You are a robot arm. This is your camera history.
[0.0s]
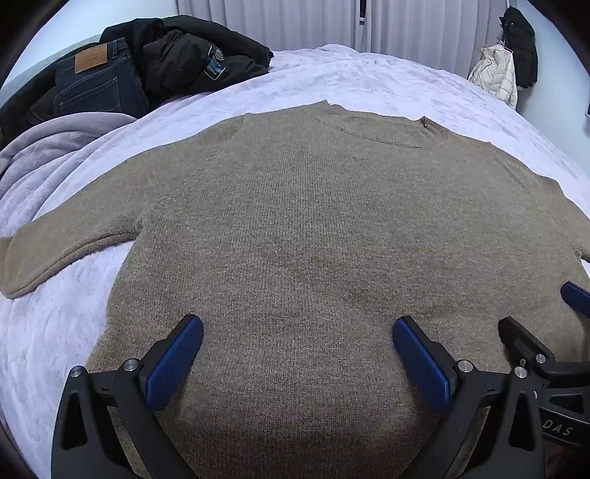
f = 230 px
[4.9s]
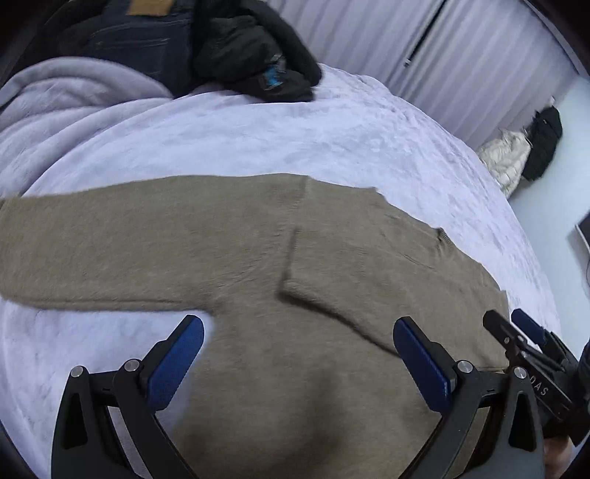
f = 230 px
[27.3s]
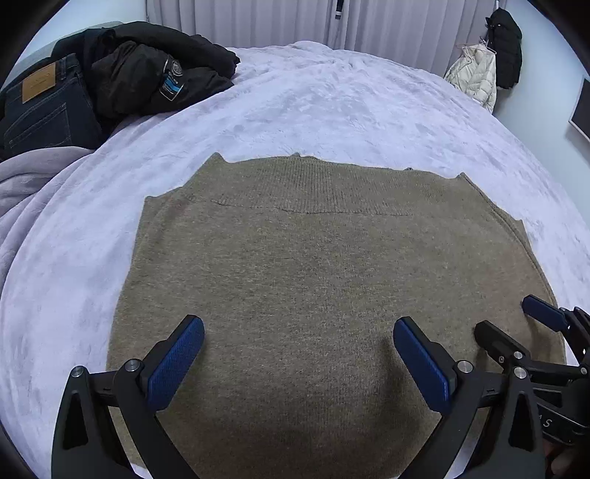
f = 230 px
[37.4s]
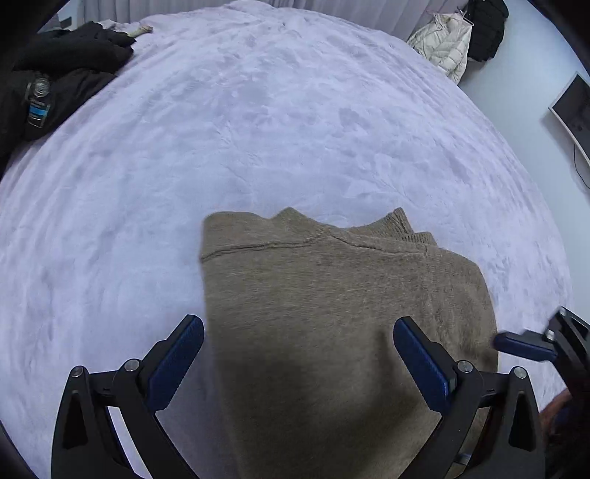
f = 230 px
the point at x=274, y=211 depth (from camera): 6.3 inches
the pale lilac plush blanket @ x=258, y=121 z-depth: 7.5 inches
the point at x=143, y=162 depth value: 6.0 inches
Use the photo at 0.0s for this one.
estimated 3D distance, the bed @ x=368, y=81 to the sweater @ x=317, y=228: 16.4 inches
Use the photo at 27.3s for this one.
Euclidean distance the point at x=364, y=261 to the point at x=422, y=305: 2.1 inches
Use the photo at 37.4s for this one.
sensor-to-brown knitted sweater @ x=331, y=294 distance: 4.9 inches
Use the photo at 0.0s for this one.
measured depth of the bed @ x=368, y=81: 13.5 inches
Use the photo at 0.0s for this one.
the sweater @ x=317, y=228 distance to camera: 4.8 inches
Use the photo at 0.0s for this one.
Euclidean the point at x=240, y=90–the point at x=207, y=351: 17.3 inches
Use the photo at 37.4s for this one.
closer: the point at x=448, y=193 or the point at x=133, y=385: The point at x=133, y=385
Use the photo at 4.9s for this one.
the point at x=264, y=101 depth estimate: 15.4 inches
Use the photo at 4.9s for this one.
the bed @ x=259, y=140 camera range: 11.6 inches
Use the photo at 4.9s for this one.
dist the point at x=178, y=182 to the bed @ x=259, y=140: 5.9 inches
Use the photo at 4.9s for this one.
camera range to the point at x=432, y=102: 45.4 inches
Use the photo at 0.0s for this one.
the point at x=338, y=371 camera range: 3.2 inches
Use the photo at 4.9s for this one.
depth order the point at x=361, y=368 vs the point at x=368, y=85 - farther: The point at x=368, y=85
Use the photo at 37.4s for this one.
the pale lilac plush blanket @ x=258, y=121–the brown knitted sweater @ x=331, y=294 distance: 6.8 inches
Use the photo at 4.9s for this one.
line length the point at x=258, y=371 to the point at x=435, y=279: 9.0 inches
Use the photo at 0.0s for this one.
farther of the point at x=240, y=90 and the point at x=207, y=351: The point at x=240, y=90
